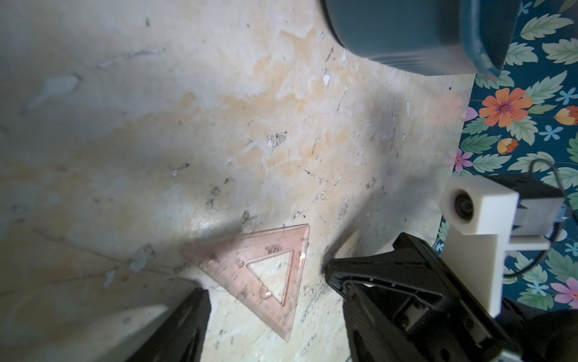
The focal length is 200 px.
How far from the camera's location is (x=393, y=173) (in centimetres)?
22.1

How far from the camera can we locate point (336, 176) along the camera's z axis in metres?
0.147

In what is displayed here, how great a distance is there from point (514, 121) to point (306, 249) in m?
0.689

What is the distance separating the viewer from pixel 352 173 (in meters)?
0.163

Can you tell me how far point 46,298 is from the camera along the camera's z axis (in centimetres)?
6.0

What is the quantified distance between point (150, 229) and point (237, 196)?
3.7cm

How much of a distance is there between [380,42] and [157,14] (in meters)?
0.104

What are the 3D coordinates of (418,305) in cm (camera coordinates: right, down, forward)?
(10.1, 8.4, 14.5)

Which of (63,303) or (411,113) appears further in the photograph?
(411,113)

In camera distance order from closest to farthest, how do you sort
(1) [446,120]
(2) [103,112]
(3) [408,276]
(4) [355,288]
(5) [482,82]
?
(2) [103,112] → (4) [355,288] → (3) [408,276] → (1) [446,120] → (5) [482,82]

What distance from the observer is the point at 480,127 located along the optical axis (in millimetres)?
539

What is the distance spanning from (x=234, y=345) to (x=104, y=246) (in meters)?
0.089

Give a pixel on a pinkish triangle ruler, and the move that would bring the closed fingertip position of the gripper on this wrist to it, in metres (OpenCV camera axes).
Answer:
[219, 266], offset (-0.029, -0.012, 0.002)

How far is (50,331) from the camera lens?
2.43 inches

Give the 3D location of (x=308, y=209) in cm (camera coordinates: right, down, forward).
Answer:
(1.9, 1.7, 13.3)

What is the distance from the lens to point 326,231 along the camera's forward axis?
0.153 meters

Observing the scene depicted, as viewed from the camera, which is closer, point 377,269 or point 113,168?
point 113,168

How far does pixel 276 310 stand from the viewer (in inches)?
5.19
